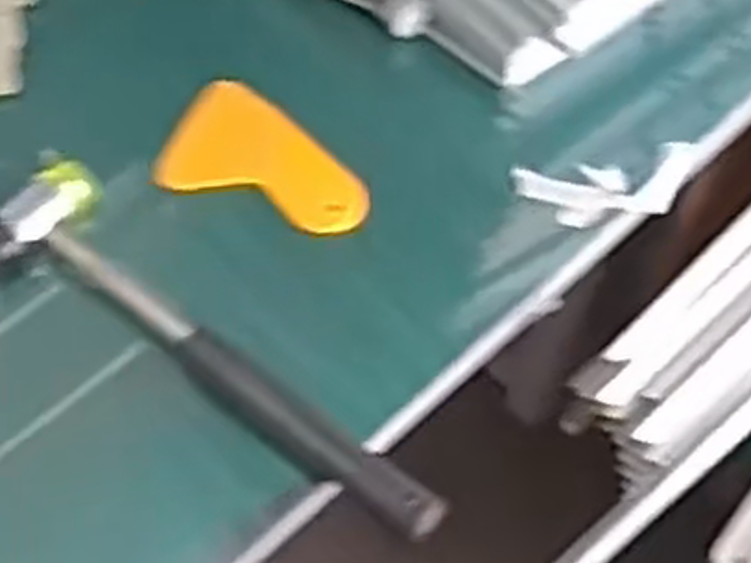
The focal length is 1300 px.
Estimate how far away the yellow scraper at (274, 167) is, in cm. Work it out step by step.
Edges: (164, 145), (370, 209)
True span ~ 10.9 cm
Apparent span = sqrt((370 - 164)**2 + (209 - 145)**2) = 216 px
Depth = focal length * true span / apparent span = 1300 * 10.9 / 216 = 65.6 cm
